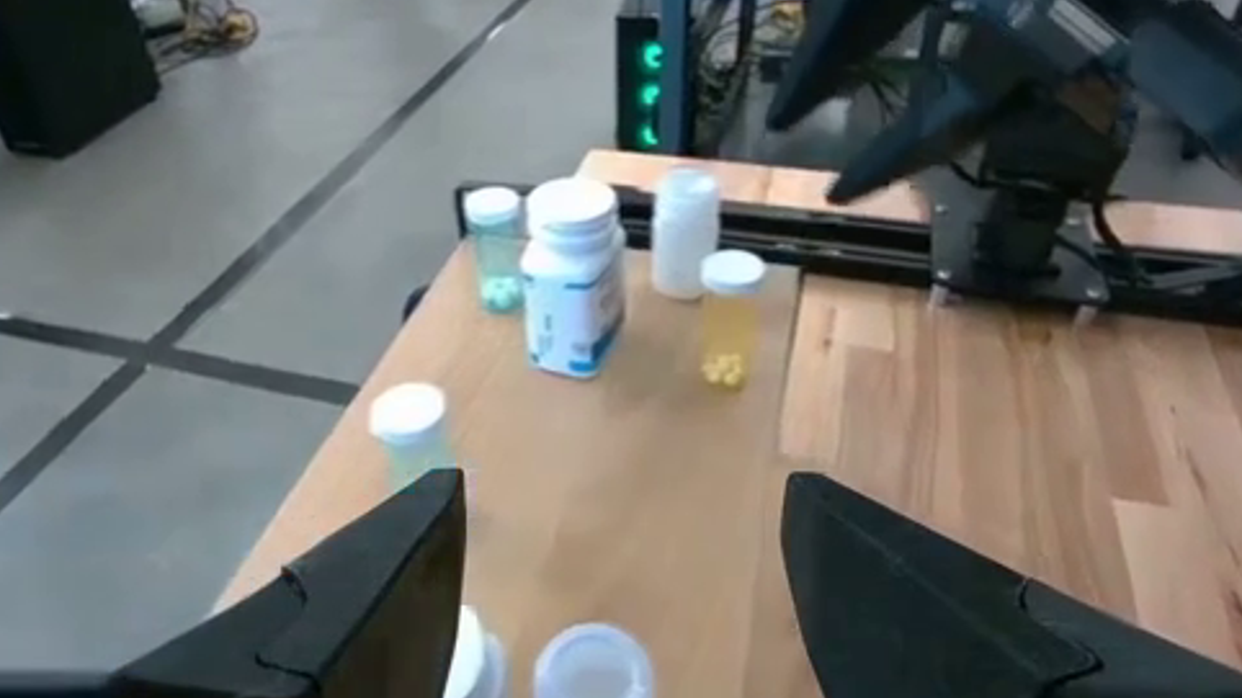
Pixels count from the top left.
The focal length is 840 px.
(1) From end to end, how long is the white bottle at x=689, y=189? Give it in cm.
Solution: I'd guess 6.7 cm.
(2) What would the white jar at x=578, y=240 measure tip to tip? Give it in cm.
Solution: It's 9.1 cm long.
(3) Does the white bottle at x=689, y=189 measure less than 6 cm from side to side?
Solution: Yes
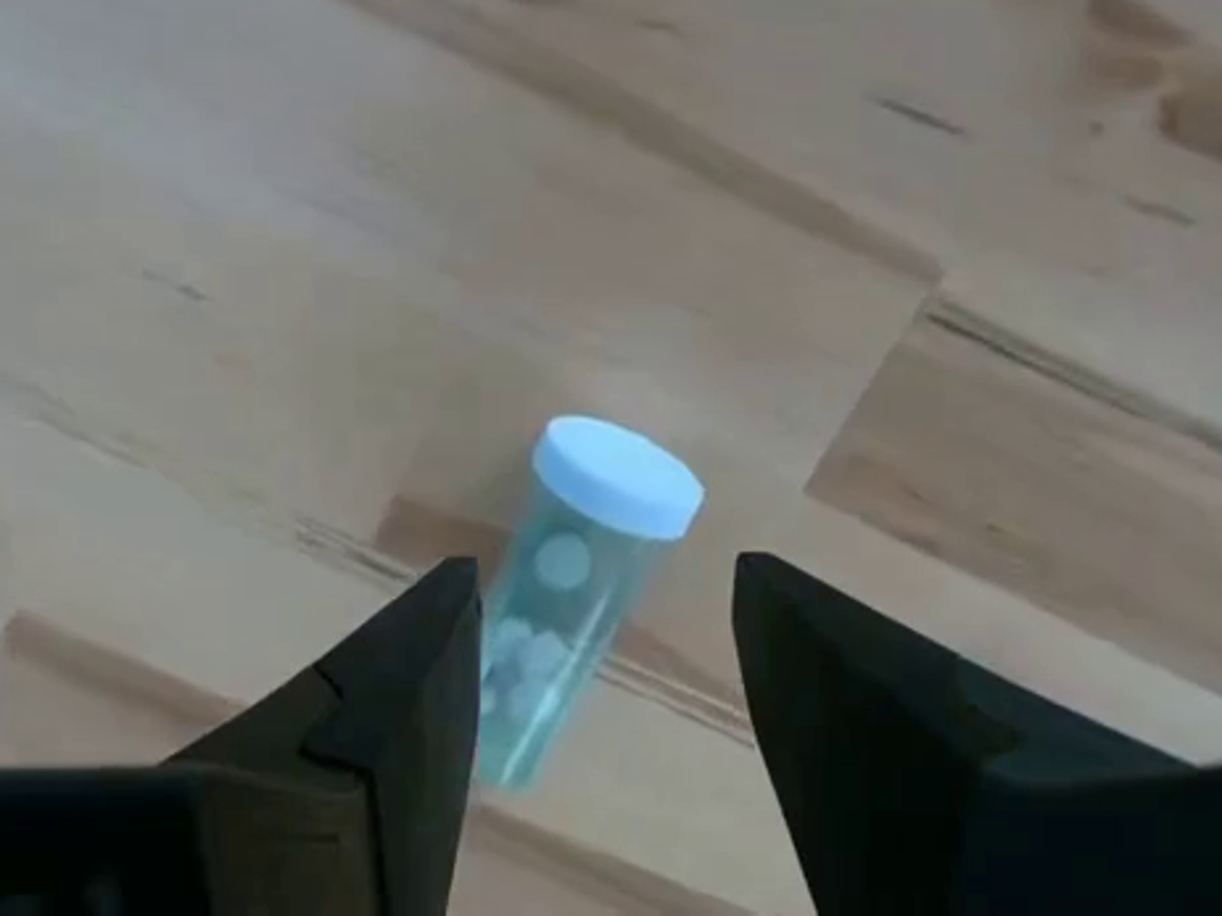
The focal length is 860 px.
(4) From end to end, how long is the white cap? Give it in cm.
Solution: I'd guess 2.9 cm.
(5) Does the white cap measure less than 3 cm from side to side?
Solution: Yes
